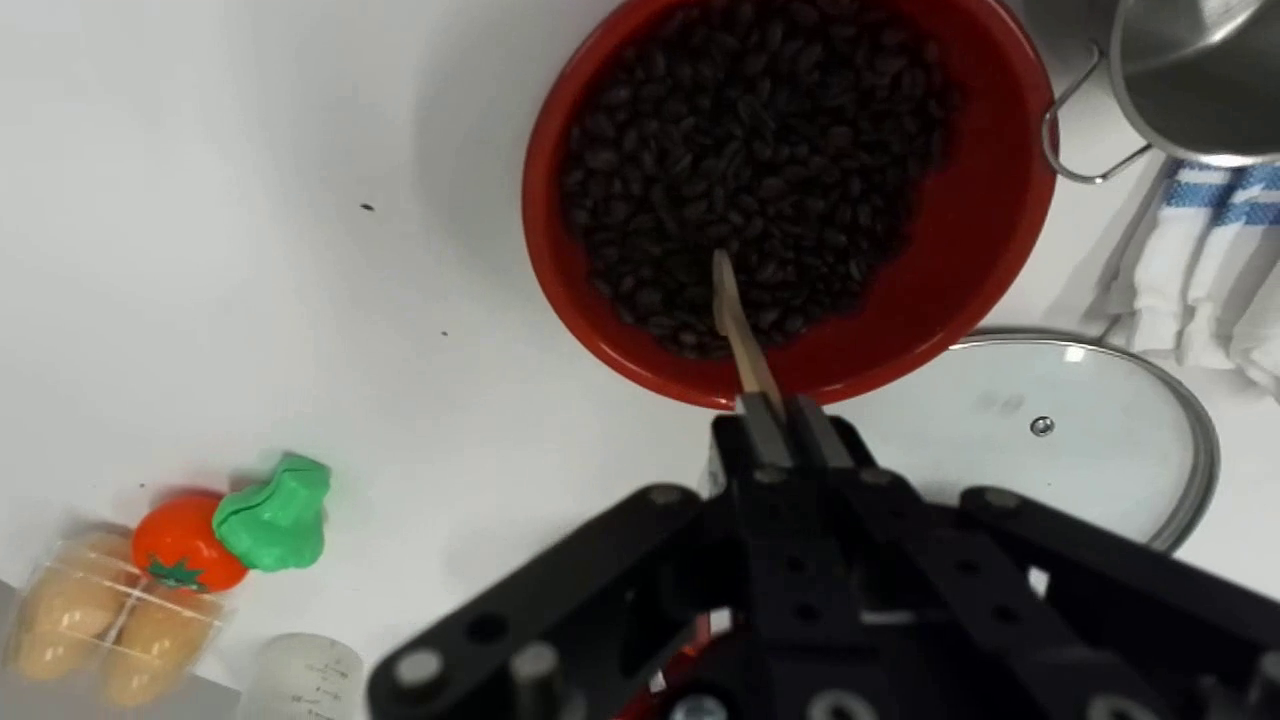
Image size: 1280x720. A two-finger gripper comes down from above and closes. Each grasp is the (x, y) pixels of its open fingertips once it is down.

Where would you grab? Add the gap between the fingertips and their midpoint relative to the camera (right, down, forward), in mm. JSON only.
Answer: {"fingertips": [[196, 481], [360, 527]], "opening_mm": 86, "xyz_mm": [-192, 78, 395]}

